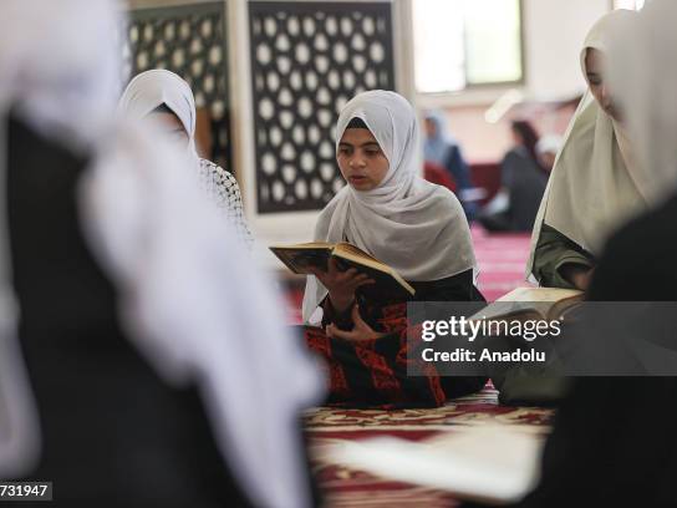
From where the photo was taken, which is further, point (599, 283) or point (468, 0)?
point (468, 0)

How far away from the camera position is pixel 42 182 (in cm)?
162

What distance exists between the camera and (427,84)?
20.3 m

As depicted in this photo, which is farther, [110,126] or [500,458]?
[500,458]

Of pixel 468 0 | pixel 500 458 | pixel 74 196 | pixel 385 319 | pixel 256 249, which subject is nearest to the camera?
pixel 74 196

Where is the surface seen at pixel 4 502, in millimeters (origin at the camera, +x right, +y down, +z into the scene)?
(-259, 193, 1764)

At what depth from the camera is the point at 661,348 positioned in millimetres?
2108

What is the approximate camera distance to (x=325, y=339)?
536cm

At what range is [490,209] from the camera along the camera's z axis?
57.6ft

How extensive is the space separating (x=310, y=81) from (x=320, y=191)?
48 cm

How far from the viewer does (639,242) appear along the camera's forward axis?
1.88 meters

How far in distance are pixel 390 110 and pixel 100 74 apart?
12.6 ft

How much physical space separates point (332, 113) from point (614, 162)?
15.3 feet

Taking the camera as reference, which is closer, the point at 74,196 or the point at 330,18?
the point at 74,196

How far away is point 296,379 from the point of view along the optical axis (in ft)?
5.92

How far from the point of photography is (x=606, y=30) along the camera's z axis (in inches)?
195

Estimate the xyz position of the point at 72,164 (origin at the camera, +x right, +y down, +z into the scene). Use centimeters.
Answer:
(-19, -6, 162)

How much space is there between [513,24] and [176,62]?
1086 cm

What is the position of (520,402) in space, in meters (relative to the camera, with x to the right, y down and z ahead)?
(0.41, 0.33, 5.08)

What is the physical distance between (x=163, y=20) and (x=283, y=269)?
4.49 feet

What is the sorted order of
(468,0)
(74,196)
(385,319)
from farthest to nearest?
(468,0) → (385,319) → (74,196)

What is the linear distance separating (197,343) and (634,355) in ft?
1.90

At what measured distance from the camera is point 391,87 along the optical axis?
9764 millimetres
